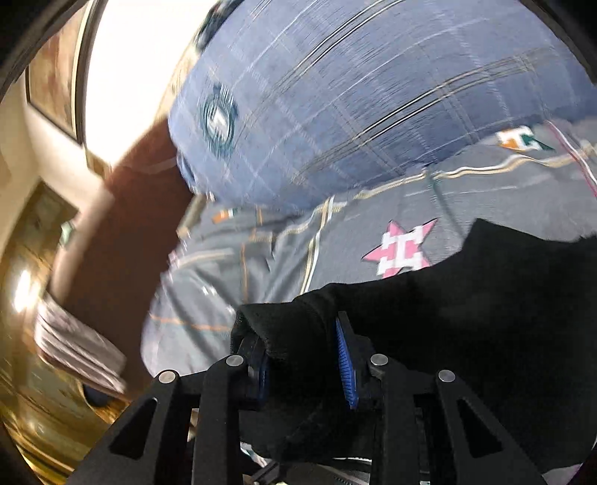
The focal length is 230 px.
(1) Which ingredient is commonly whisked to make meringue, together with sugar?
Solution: Egg whites
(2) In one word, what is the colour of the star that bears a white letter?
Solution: Pink
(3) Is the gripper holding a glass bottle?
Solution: No, the gripper is holding a piece of dark fabric.
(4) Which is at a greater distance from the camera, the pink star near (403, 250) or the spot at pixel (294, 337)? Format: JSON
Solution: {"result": "pink star near (403, 250)"}
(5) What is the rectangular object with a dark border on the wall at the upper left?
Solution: A framed picture
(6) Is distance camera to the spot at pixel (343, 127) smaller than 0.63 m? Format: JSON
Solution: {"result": true}
